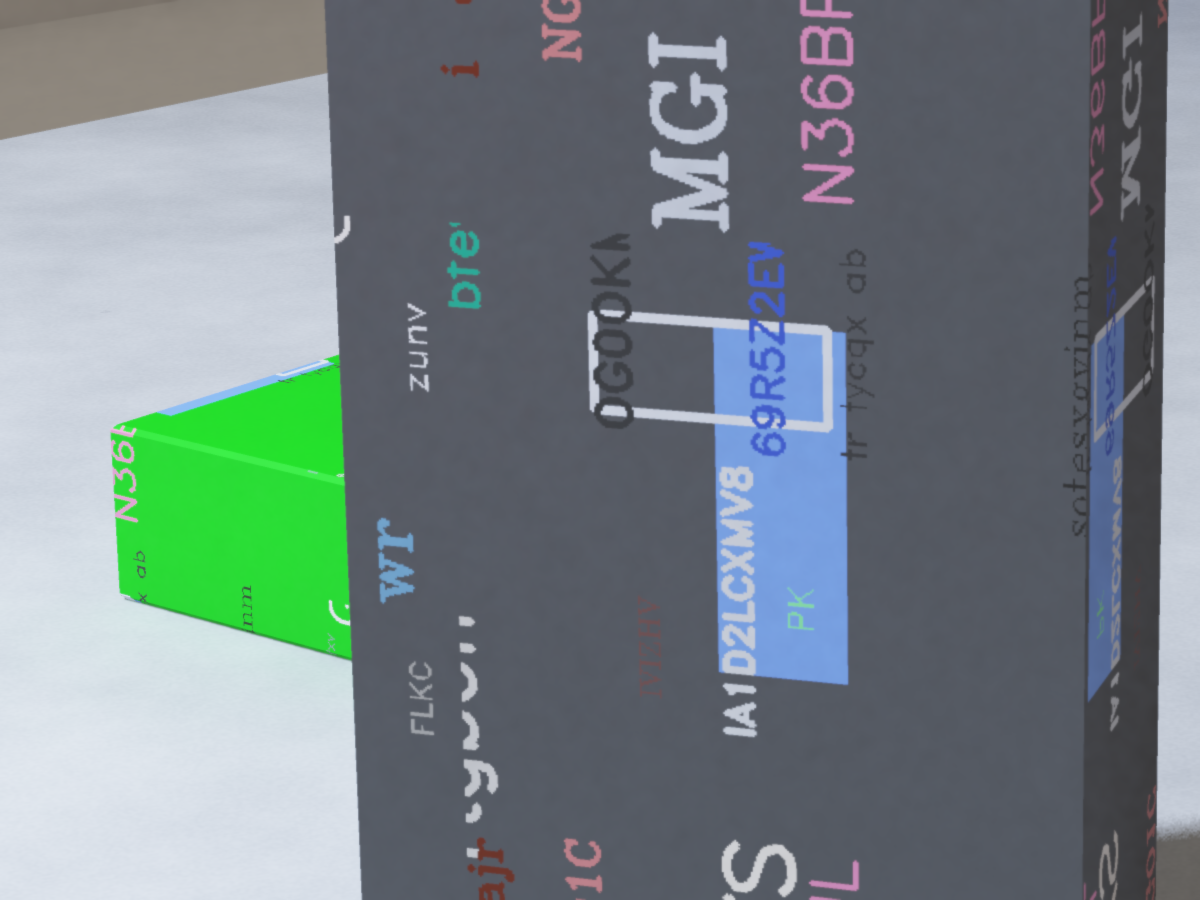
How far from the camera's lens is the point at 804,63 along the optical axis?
0.47 meters

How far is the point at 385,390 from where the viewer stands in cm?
50.3

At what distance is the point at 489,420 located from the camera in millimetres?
500

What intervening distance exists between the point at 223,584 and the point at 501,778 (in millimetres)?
166

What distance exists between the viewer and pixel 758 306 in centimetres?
48.5

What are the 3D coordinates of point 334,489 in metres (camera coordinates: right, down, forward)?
(-0.039, 0.006, 0.650)

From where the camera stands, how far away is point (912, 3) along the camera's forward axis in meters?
0.47

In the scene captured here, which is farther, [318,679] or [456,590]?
[318,679]

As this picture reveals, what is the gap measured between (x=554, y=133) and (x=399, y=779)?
0.08 metres

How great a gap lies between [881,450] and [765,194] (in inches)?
1.21

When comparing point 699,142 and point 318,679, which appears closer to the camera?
point 699,142

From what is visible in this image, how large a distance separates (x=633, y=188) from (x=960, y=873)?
8.5cm

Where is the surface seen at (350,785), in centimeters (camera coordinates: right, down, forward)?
(-3.4, 4.6, 60.8)

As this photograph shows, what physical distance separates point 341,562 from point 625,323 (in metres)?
0.17

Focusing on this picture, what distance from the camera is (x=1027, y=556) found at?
0.48 meters

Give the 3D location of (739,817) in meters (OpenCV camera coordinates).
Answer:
(0.016, 0.042, 0.503)

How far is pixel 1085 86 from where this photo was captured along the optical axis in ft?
1.52

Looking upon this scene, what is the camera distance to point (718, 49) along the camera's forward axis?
47.8 centimetres

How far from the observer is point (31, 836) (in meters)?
0.59

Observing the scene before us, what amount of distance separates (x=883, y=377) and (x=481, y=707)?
6.5 centimetres

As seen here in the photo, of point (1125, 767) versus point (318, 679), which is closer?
point (1125, 767)
